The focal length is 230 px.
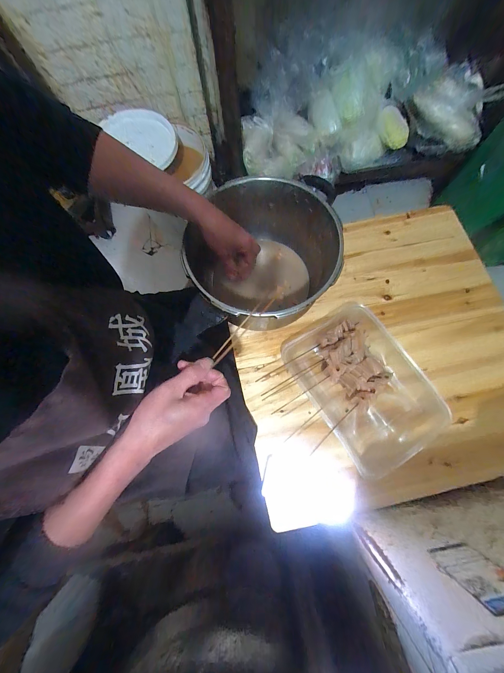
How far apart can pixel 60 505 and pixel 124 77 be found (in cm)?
122.0

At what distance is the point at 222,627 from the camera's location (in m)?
0.428

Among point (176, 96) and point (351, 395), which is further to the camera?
point (176, 96)

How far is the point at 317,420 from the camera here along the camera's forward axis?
1.693ft

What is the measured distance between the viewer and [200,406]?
0.293 metres

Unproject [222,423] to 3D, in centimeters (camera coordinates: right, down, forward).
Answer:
(-6.6, 19.5, 52.1)

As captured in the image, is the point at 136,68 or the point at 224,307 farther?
the point at 136,68

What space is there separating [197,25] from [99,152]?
0.828m

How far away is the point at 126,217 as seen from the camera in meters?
1.220

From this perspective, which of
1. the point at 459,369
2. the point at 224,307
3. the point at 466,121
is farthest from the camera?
the point at 466,121

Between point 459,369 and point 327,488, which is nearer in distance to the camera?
point 327,488

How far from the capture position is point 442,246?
24.19 inches

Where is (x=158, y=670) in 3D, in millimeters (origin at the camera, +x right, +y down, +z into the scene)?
(-160, 568, 394)

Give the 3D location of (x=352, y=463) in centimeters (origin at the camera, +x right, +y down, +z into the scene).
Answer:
(21.0, 26.6, 48.5)

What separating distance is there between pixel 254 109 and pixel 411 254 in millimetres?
711

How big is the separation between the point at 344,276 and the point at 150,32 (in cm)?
93.6

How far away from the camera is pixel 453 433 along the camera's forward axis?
506 millimetres

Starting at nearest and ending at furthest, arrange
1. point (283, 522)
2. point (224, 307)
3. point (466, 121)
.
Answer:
point (224, 307)
point (283, 522)
point (466, 121)

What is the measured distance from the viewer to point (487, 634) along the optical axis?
22.7 cm

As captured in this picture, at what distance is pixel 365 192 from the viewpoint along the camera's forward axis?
1222 mm

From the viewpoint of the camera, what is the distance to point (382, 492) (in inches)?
18.47

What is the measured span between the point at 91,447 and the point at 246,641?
1.602 feet

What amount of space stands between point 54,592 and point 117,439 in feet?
2.574
